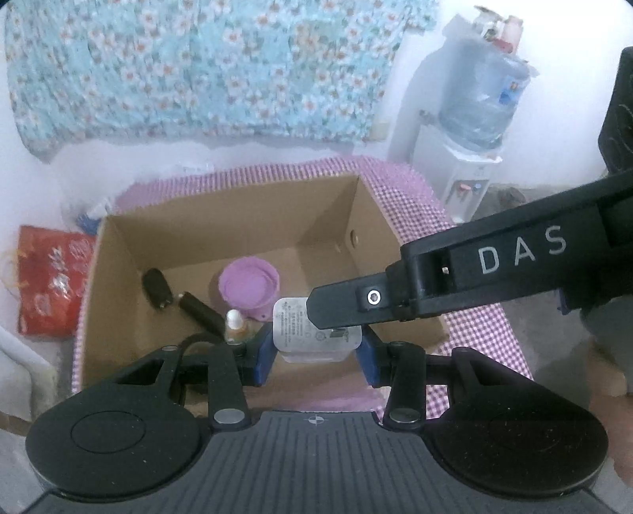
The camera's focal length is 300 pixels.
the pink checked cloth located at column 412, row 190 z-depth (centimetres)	48.4
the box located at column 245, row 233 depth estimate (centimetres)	35.0
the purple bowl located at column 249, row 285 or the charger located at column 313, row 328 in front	charger
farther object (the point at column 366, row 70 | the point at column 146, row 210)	point at column 366, row 70
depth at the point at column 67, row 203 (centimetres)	79.9
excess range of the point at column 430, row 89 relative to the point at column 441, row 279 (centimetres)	79.9
